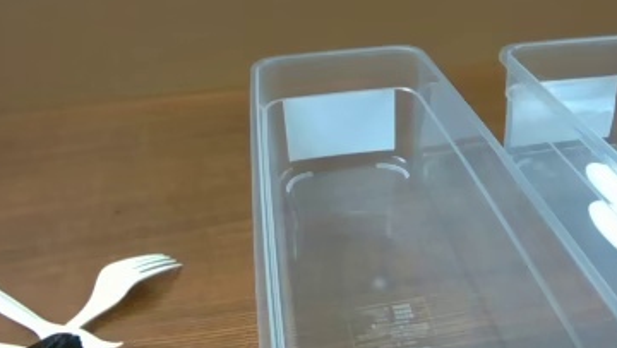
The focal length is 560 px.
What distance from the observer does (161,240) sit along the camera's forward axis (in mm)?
405

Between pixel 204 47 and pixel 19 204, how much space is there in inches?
9.40

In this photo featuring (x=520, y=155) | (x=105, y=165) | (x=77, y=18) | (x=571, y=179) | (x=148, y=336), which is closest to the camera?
(x=148, y=336)

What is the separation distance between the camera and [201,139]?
52.7 centimetres

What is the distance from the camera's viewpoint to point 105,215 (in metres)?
0.438

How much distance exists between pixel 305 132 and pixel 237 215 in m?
0.085

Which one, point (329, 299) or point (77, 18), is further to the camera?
point (77, 18)

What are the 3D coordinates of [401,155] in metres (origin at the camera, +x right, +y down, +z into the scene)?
(0.078, -0.016, 0.460)

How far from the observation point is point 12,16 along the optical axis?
1.832 ft

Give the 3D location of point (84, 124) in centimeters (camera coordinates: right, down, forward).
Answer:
(-22.2, -5.0, 57.4)

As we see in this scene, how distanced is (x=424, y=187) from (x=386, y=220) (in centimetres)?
5.0

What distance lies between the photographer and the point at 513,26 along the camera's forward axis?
613 mm

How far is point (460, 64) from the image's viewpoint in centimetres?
63.1

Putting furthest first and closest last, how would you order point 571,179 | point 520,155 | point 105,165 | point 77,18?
point 77,18 > point 105,165 > point 520,155 > point 571,179

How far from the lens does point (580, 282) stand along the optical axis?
0.209m

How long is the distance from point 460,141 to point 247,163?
204mm

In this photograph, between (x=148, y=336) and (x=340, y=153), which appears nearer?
(x=148, y=336)

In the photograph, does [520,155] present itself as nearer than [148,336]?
No

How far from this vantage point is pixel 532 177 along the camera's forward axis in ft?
1.351

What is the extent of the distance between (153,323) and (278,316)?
0.498 ft

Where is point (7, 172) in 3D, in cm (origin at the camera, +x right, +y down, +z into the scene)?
(-25.9, -0.2, 50.3)

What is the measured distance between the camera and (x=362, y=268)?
1.185ft

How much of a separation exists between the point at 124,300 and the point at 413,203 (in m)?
0.210
